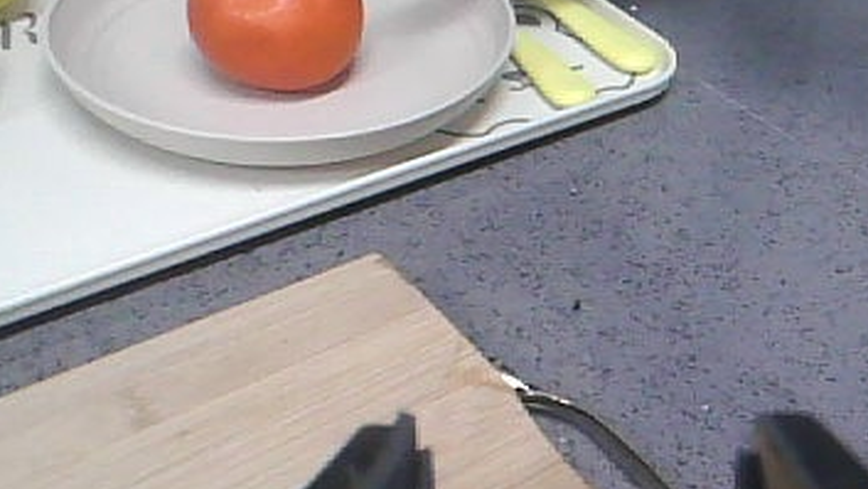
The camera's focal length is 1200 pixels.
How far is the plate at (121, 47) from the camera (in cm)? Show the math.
True span ≈ 19.2 cm
Edges: (43, 44), (510, 44)
Span in pixels = 510 − 43 = 467 px
Depth = focal length × true span ÷ span in pixels = 1200 × 19.2 ÷ 467 = 49.3 cm
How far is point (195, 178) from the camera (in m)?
0.472
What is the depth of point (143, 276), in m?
0.429
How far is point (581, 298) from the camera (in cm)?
43.8
